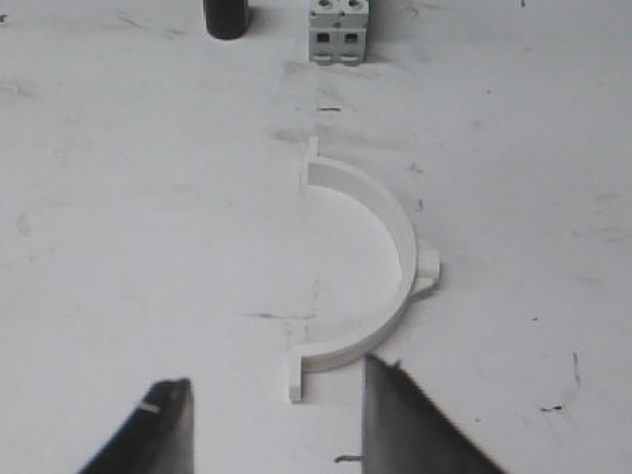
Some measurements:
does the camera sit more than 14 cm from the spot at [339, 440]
Yes.
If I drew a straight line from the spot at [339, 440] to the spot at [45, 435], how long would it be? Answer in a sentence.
The distance of the spot at [339, 440] from the spot at [45, 435] is about 13.8 cm.
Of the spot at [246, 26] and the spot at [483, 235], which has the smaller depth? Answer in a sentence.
Between the spot at [246, 26] and the spot at [483, 235], the one that comes first in depth is the spot at [483, 235].
